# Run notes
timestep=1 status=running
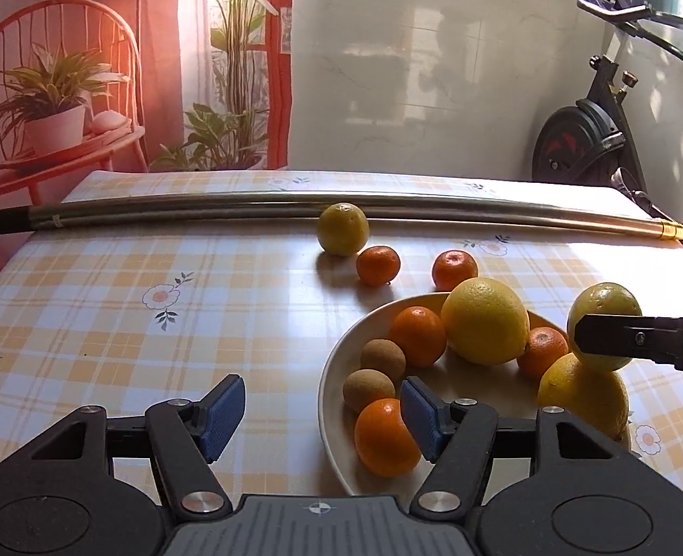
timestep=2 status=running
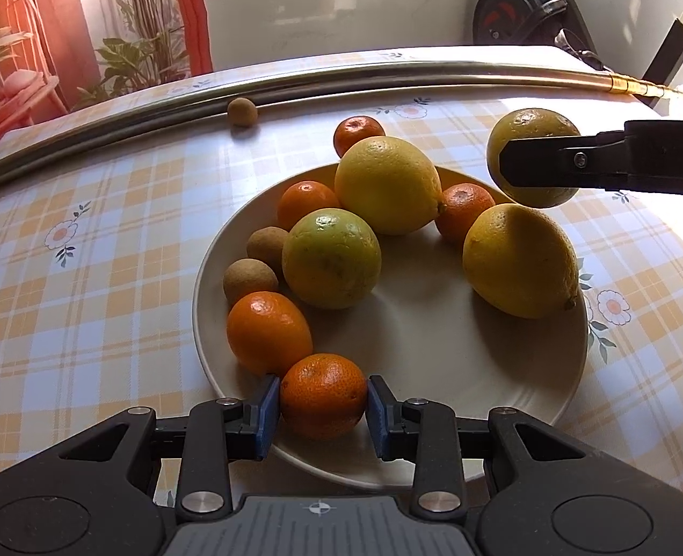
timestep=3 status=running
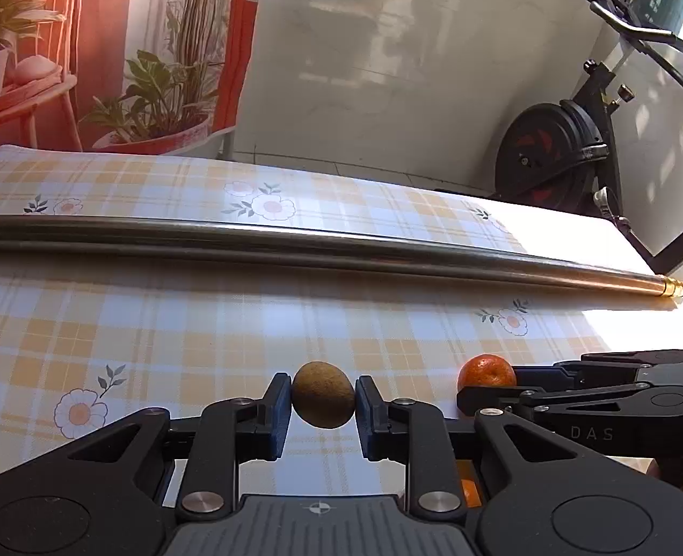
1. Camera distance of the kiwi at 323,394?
Somewhere near 134 millimeters.
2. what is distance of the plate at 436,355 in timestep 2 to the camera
About 189 millimeters.
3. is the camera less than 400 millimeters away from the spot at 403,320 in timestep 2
yes
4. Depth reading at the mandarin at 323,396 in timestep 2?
The mandarin at 323,396 in timestep 2 sits about 132 millimeters away.
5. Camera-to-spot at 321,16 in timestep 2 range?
The depth is 1218 millimeters.
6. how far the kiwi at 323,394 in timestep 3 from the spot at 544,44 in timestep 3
My estimate is 1615 millimeters.
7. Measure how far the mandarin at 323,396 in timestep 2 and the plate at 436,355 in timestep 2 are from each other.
Just about 77 millimeters.
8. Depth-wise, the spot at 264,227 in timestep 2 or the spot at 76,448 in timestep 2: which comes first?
The spot at 76,448 in timestep 2, I think.
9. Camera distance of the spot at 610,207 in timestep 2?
267 millimeters, roughly.
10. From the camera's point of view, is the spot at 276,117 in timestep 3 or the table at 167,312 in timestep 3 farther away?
That would be the spot at 276,117 in timestep 3.
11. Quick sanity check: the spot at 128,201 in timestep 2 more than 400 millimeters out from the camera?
no
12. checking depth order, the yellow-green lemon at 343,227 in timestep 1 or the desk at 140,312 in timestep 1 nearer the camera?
The desk is the nearer one.
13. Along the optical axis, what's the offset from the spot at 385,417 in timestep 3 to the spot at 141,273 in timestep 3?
Around 141 millimeters deeper.
